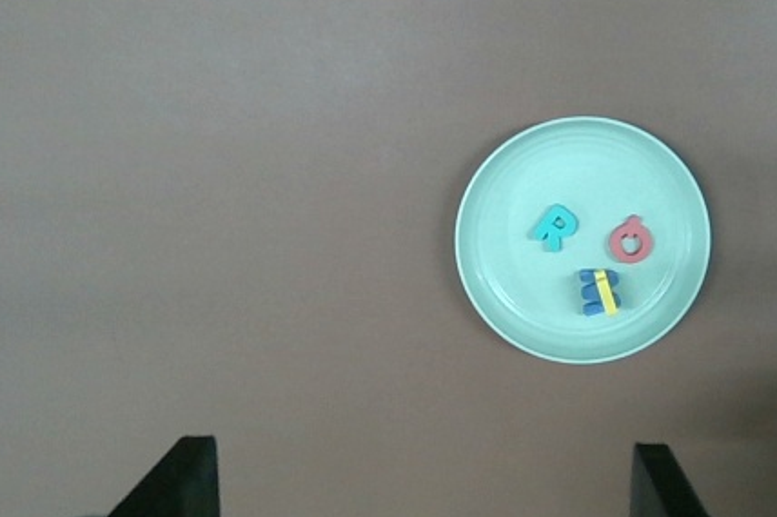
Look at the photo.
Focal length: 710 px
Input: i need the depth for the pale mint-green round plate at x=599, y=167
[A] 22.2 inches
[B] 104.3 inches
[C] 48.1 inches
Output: A
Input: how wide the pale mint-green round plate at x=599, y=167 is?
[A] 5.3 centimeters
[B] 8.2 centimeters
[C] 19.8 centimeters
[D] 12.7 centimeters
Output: C
